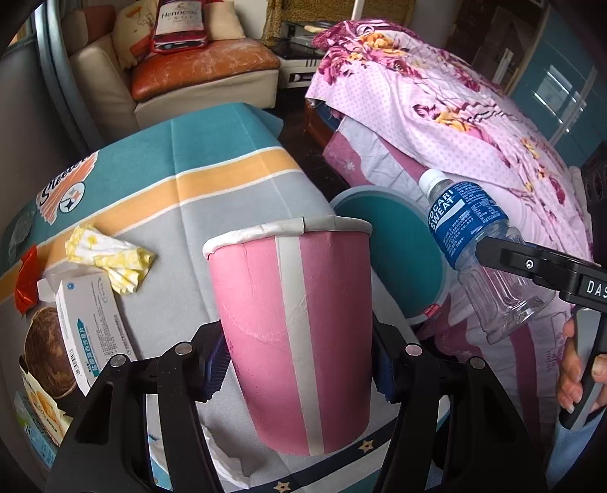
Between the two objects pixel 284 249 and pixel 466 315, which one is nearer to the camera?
pixel 284 249

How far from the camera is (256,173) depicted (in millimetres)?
280

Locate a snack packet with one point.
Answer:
(47, 408)

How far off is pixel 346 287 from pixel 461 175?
426 mm

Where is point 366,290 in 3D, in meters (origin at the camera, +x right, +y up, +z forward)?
(0.021, -0.015, 0.076)

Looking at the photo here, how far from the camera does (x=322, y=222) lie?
0.064m

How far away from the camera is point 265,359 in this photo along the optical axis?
0.064 meters

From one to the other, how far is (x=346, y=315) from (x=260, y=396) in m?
0.040

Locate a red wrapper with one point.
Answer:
(27, 285)

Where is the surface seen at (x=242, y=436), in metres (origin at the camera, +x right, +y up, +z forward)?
(-0.052, -0.168, 0.149)

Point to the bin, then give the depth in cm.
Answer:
(364, 189), 37.1 cm

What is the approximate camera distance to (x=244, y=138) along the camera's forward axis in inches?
12.20

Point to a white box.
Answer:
[91, 322]

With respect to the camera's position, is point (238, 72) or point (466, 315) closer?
point (466, 315)

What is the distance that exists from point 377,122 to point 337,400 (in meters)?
0.552

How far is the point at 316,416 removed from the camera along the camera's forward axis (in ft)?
0.204

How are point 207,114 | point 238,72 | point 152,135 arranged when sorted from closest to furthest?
point 152,135
point 207,114
point 238,72

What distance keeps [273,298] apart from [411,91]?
0.537 m

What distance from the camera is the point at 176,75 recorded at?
606 millimetres

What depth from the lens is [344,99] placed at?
0.514 metres

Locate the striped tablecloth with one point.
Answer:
(228, 181)

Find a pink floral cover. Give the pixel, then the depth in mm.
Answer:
(455, 114), 359 mm

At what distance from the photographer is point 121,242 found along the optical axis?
0.193m
